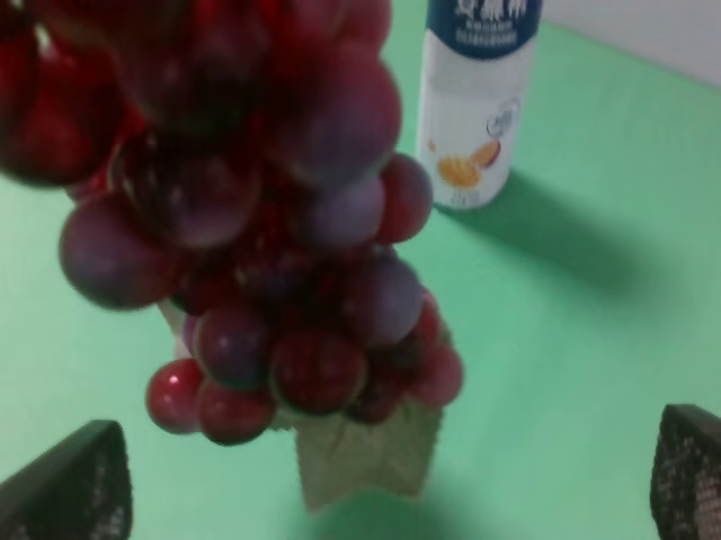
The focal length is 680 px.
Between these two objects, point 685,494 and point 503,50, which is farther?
point 503,50

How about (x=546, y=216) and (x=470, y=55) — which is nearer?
(x=470, y=55)

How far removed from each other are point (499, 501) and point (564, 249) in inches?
5.48

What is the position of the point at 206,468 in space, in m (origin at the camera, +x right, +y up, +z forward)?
(-0.064, -0.082, 0.290)

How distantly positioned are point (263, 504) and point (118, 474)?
0.18 metres

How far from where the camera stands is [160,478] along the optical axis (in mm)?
287

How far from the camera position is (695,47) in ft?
1.37

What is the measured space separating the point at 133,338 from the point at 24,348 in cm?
5.0

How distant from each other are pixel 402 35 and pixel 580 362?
25.4 cm

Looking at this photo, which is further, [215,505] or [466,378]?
[466,378]

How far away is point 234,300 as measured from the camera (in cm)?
15.2

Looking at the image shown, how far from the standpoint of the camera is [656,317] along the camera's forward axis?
0.33 m

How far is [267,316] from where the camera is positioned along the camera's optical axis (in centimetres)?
15.2

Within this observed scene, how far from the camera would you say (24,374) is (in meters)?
0.32

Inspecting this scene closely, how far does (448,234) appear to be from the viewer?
361 millimetres

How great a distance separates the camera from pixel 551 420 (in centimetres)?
30.3

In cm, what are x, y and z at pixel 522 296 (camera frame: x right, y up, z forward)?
(8.2, -1.1, 33.9)
